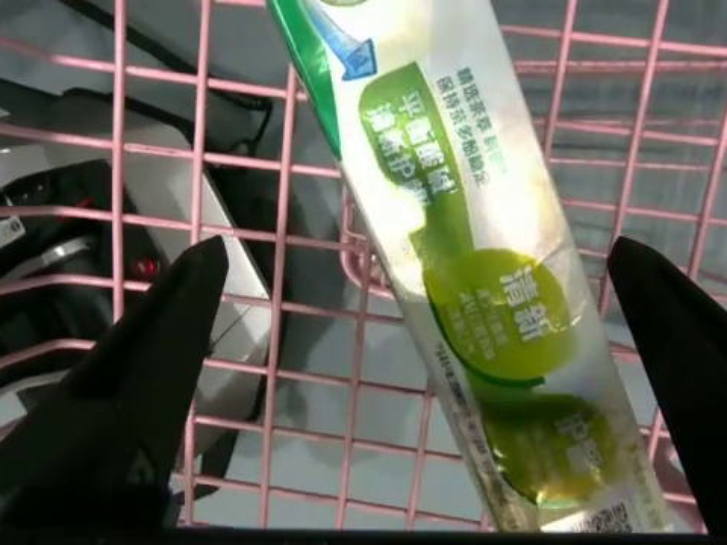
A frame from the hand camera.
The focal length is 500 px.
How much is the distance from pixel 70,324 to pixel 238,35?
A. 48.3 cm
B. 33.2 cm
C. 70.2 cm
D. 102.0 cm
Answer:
A. 48.3 cm
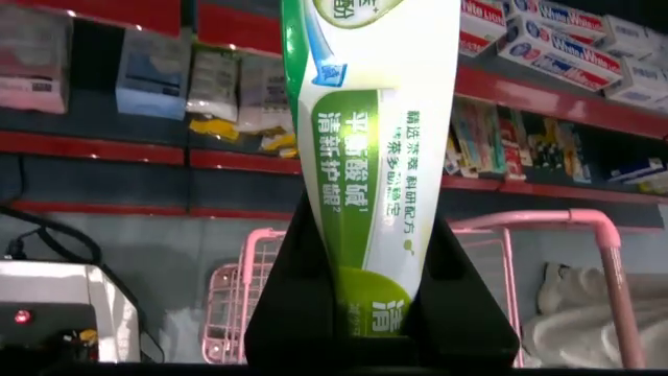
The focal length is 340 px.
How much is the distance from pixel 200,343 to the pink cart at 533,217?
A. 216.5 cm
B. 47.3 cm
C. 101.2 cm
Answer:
C. 101.2 cm
